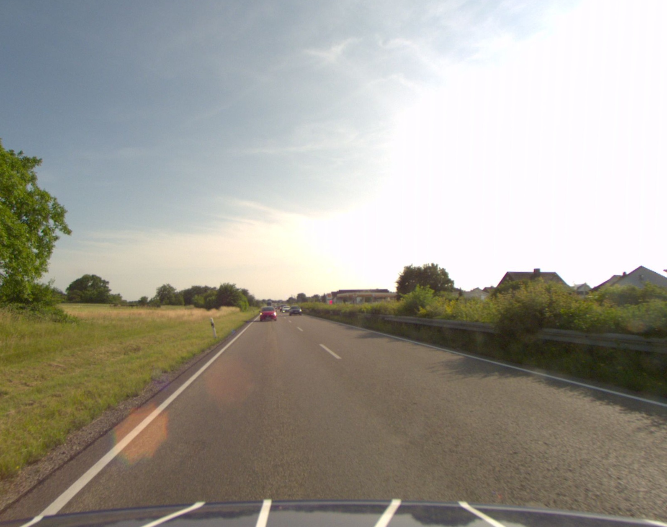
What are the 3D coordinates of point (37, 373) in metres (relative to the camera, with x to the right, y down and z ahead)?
(-7.69, 2.80, 8.46)

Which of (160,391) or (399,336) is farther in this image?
(399,336)

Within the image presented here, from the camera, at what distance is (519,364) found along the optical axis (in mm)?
9904

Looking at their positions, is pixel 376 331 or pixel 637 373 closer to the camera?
pixel 637 373

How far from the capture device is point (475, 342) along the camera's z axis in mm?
13603

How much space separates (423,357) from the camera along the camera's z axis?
1186 cm

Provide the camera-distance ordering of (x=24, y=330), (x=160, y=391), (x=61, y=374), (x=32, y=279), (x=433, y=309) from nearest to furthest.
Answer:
1. (x=160, y=391)
2. (x=61, y=374)
3. (x=24, y=330)
4. (x=433, y=309)
5. (x=32, y=279)

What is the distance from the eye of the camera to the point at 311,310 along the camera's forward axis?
190 ft

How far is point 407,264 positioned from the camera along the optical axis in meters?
76.0

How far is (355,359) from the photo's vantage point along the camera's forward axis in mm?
11262

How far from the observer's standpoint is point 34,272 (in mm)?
17304

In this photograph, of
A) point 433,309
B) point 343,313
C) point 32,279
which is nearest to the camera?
point 433,309

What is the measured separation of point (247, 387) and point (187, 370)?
3512 millimetres

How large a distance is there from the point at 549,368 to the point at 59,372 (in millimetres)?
12239

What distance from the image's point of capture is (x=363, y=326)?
81.1ft

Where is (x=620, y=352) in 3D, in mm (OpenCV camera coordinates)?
(5151, 1693, 7892)

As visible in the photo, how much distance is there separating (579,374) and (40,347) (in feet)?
49.3

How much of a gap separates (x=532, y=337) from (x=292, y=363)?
20.3 feet

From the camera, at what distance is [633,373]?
25.1 feet

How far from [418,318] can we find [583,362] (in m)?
9.57

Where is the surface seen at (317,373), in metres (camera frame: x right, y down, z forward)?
(-0.43, 2.68, 9.12)

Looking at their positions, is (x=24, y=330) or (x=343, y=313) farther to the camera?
(x=343, y=313)

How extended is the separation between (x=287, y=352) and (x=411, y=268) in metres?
64.3
